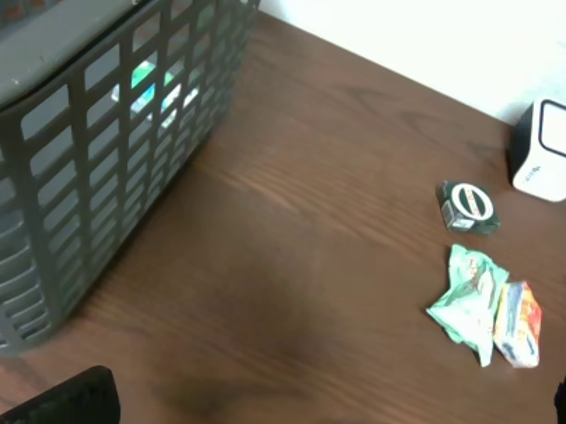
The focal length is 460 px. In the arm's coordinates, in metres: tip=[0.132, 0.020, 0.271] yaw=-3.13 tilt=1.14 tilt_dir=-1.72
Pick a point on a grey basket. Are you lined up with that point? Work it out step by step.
Grey basket: at (30, 170)
Going straight down, the gripper lands: below the image
Offset right in the image ≈ -0.105 m
Offset up in the image ≈ 0.099 m
Image right, in the arm's axes = (cos(yaw), sin(yaw)) = (cos(-3.13), sin(-3.13)) = (-1.000, -0.012)
Image up, in the arm's axes = (-sin(yaw), cos(yaw)) = (0.012, -1.000)
Move = offset right · image right + offset up · image up = -0.105 · (-1.000, -0.012) + 0.099 · (0.012, -1.000) = (0.106, -0.098) m
New position = tip + move = (0.132, 0.020) + (0.106, -0.098) = (0.238, -0.078) m
Distance to move = √(0.106² + (-0.098)²) = 0.144 m
Lined up (within 0.02 m)? 0.144 ≥ 0.02, so no
